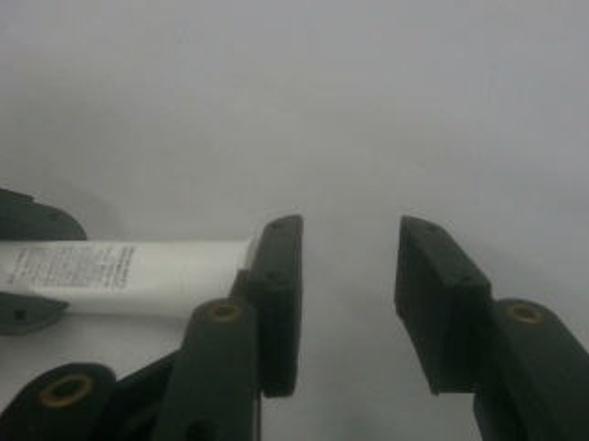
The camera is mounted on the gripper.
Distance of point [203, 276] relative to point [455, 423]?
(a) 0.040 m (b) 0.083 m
b
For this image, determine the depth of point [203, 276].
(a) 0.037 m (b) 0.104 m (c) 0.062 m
b
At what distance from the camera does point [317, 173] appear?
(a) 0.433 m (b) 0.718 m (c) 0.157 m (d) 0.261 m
c
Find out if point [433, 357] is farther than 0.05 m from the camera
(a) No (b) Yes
b
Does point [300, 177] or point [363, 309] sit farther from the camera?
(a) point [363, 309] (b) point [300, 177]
b
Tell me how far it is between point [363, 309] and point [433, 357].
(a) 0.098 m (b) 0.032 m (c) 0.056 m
c
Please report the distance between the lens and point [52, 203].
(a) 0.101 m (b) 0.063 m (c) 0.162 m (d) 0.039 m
c
